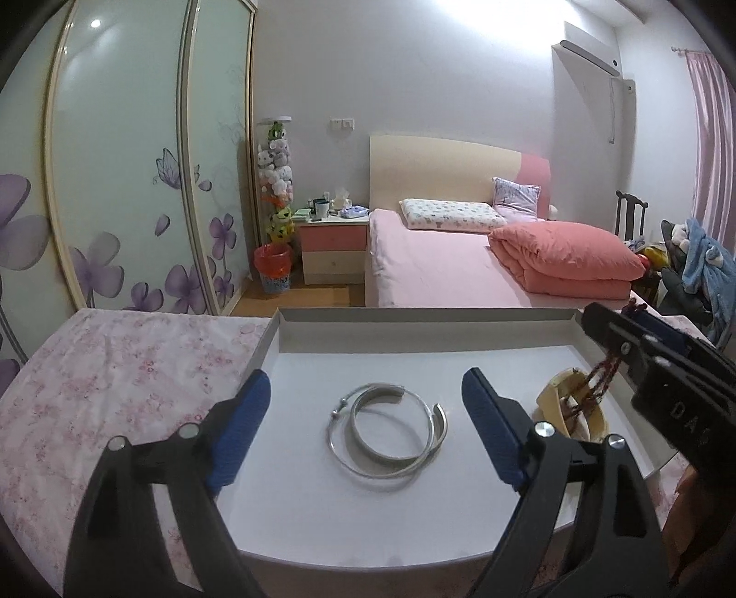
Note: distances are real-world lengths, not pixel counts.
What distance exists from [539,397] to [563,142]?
256.7 centimetres

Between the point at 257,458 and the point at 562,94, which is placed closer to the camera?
the point at 257,458

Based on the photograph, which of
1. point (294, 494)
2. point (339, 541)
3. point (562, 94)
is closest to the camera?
point (339, 541)

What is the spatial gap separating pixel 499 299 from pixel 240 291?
1591mm

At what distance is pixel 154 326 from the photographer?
27.3cm

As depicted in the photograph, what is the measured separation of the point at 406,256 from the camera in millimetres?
1253

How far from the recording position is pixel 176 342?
0.251 meters

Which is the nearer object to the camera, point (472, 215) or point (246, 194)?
point (472, 215)

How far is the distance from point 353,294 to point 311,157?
3.393ft

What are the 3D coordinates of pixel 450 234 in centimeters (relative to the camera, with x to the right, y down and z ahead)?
(47.1, -37.1, 153.5)

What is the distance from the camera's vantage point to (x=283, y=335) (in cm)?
24.9

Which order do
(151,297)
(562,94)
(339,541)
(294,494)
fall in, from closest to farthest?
(339,541), (294,494), (151,297), (562,94)

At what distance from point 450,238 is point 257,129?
1515 mm

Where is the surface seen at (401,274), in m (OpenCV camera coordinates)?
(0.136, -0.099, 1.106)

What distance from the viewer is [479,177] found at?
5.980 ft

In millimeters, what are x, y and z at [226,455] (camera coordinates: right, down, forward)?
(-41, 46, 66)

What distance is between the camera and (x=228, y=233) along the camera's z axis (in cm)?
158.5

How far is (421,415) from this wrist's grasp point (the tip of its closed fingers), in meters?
0.085

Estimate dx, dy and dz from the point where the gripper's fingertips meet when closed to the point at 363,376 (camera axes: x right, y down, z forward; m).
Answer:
(-0.003, 0.027, 0.094)

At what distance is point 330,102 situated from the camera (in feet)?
5.337

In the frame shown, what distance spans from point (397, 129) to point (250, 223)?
127.2 centimetres

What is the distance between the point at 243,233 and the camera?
5.957 ft

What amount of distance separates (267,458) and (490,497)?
0.141 m

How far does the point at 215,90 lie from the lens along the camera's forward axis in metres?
1.113

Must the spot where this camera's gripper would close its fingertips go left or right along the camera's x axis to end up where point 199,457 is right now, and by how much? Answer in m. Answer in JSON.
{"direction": "left", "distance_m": 0.047}

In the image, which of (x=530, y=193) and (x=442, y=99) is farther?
(x=530, y=193)

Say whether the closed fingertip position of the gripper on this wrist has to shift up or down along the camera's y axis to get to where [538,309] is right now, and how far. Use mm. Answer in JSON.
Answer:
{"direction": "up", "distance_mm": 25}
